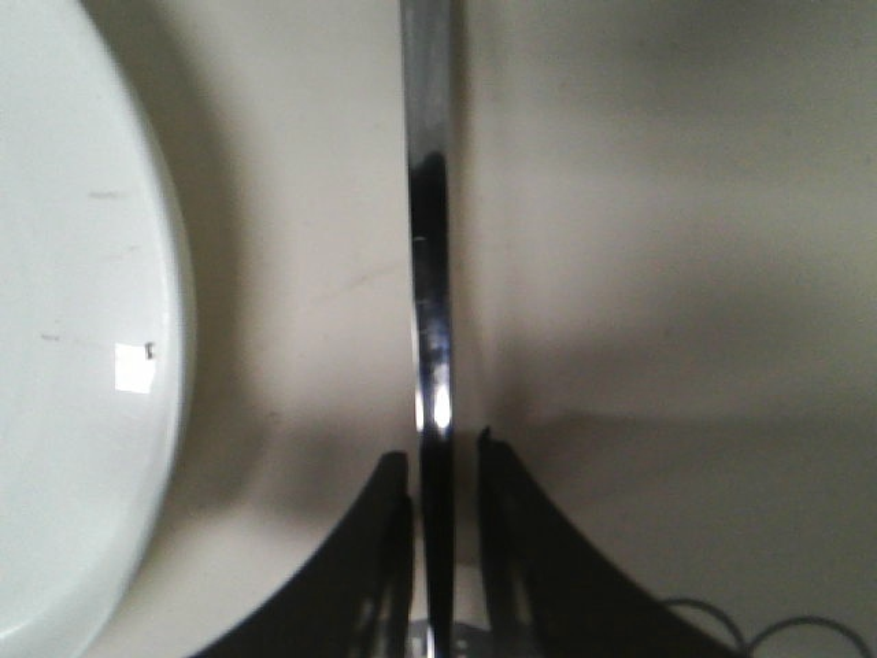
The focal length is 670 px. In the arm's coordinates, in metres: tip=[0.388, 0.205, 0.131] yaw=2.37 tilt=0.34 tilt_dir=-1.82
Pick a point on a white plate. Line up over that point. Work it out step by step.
White plate: at (92, 325)
Where the gripper would land: (458, 483)
Error right in the image ≈ -0.072 m
Error up in the image ≈ 0.029 m
Image right, in the arm's axes = (cos(yaw), sin(yaw)) = (cos(2.37), sin(2.37)) = (-0.717, 0.697)
Image up, in the arm's axes = (-sin(yaw), cos(yaw)) = (-0.697, -0.717)
Move = error right × image right + error up × image up = -0.072 × (-0.717, 0.697) + 0.029 × (-0.697, -0.717) = (0.031, -0.071) m
Target = tip + move = (0.388, 0.205) + (0.031, -0.071) = (0.419, 0.134) m
Distance to move = √(0.031² + (-0.071)²) = 0.077 m
Lined up already (within 0.02 m)? 0.077 ≥ 0.02, so no
